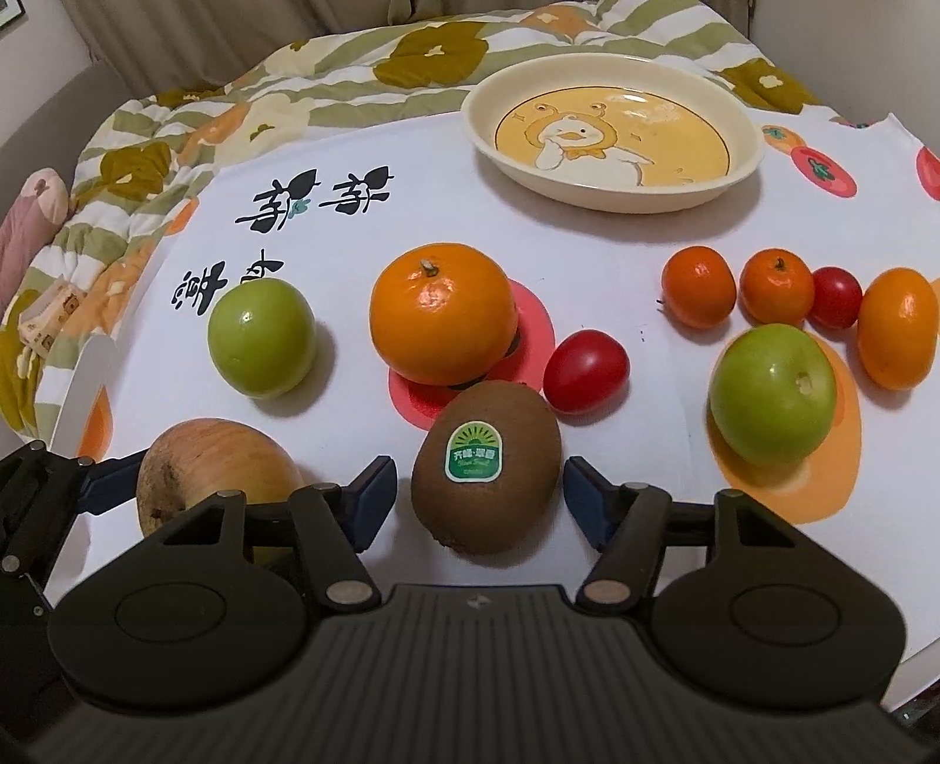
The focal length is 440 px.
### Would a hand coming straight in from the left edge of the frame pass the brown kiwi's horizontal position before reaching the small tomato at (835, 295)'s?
yes

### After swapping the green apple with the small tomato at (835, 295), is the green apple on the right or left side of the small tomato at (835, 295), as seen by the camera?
right

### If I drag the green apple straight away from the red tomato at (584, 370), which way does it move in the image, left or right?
left

